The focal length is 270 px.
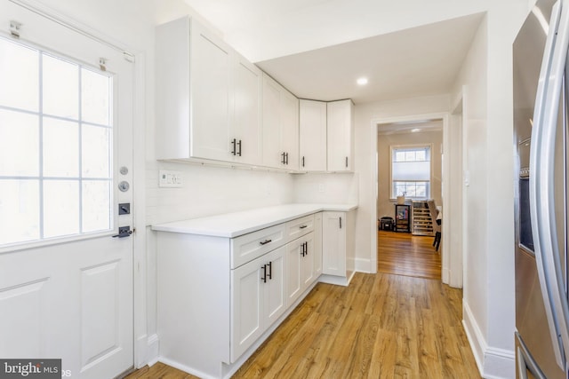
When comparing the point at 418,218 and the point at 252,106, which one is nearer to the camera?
the point at 252,106

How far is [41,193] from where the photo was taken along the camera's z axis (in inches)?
49.6

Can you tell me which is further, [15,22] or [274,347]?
[274,347]

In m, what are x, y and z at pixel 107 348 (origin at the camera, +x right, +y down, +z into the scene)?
(-1.01, 0.90, 1.53)

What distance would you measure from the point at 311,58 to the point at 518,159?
182 cm

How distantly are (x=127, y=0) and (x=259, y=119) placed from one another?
47.5 inches

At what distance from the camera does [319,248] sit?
296cm

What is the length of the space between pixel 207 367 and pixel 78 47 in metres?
1.90

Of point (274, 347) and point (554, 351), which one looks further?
point (274, 347)

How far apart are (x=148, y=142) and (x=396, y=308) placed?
2487 mm

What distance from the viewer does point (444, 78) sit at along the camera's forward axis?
267 centimetres

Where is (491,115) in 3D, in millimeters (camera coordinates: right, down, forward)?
(1237, -442, 1614)

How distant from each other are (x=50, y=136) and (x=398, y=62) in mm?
2519

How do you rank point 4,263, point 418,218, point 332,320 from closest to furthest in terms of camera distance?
point 4,263 → point 332,320 → point 418,218

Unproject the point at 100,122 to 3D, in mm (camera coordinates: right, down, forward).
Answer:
(-1021, -376, 1499)

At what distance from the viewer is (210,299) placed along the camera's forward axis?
1.58 meters

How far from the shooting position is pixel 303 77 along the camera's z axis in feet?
8.86

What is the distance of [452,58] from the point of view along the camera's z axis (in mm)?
2252

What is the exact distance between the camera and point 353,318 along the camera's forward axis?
232cm

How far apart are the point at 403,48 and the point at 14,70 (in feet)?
7.81

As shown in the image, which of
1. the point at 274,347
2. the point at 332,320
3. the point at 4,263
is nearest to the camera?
the point at 4,263

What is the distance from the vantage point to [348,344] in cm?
193

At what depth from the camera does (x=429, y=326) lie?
2182mm
